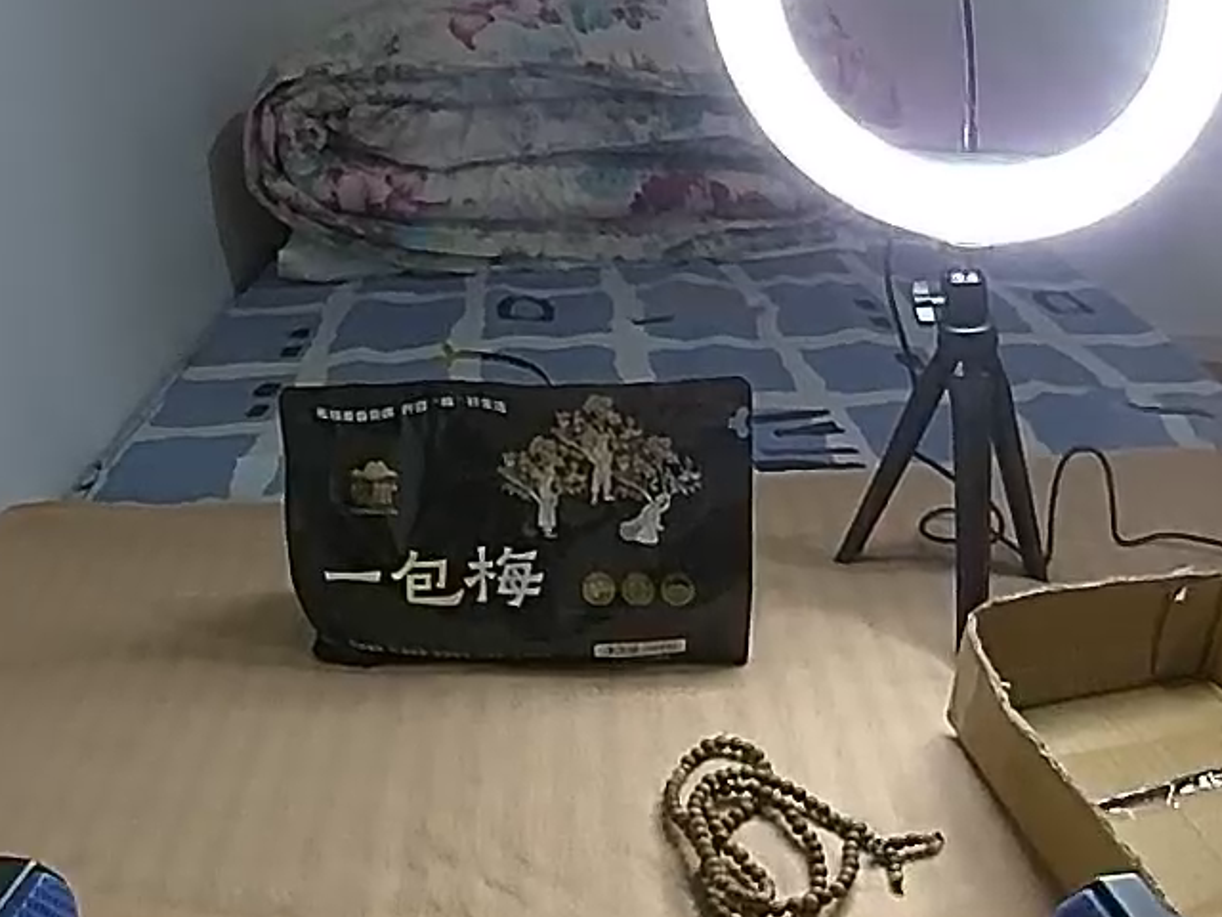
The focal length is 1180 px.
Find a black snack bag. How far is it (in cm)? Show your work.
Pixel: (510, 522)
Opposite edges: (286, 527), (750, 521)
Size in pixels = √((750 − 286)² + (527 − 521)²) = 464 px
Actual size ≈ 23.1 cm
Depth = focal length × actual size / size in pixels = 1180 × 23.1 / 464 = 58.7 cm
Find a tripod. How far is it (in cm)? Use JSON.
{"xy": [967, 367], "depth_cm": 56.7}
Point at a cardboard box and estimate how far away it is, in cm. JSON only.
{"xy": [1169, 728], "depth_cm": 50.4}
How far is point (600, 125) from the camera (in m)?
1.236
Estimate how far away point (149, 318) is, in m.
1.055
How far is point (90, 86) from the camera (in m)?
0.898
